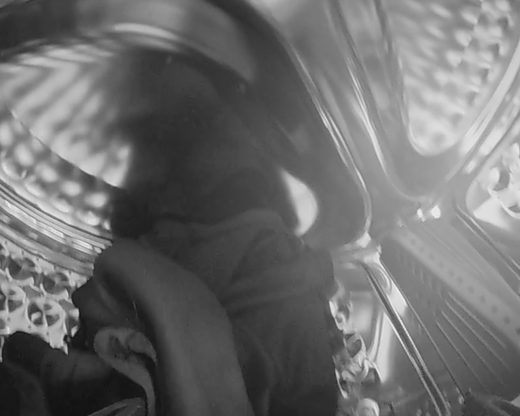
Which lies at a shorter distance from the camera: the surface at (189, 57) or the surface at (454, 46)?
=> The surface at (189, 57)
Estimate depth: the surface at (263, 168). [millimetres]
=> ~230 mm
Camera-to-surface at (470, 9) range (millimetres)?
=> ~197 mm
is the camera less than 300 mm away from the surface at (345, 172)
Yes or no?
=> Yes
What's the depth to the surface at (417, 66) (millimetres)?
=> ~205 mm
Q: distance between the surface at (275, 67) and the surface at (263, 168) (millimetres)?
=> ~70 mm
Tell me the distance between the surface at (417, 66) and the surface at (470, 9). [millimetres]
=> ~70 mm
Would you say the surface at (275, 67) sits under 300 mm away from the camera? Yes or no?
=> Yes
